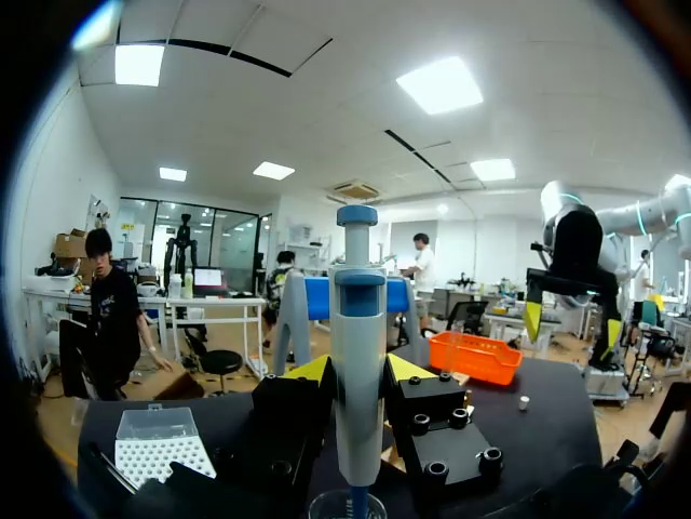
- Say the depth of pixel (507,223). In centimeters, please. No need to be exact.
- 427cm.
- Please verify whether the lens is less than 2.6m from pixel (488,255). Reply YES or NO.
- NO.
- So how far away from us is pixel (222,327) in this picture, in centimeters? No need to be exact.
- 304cm.
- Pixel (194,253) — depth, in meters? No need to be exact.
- 2.43m.
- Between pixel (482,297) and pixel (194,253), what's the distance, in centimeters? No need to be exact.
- 477cm.
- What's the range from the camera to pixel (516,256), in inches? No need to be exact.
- 162in.
